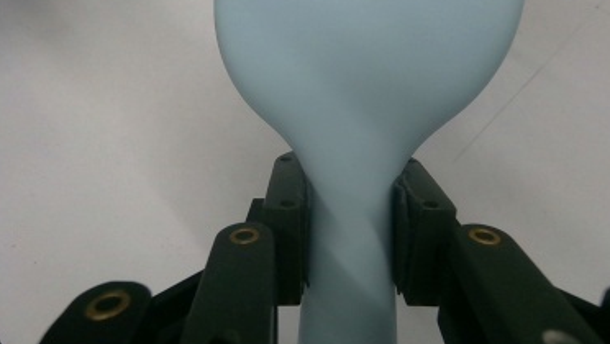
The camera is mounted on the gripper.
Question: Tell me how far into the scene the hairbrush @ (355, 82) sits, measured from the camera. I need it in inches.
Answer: 2.9in.

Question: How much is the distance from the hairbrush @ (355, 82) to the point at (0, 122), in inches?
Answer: 9.2in.

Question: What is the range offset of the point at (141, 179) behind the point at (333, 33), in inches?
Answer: 4.7in.

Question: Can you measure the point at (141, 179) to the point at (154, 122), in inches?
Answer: 1.4in.

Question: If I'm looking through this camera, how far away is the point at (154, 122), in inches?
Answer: 8.0in.

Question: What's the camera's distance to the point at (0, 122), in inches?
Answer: 8.4in.

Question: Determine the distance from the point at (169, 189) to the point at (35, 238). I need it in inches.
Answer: 2.8in.

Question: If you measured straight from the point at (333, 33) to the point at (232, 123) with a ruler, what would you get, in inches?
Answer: 5.3in.

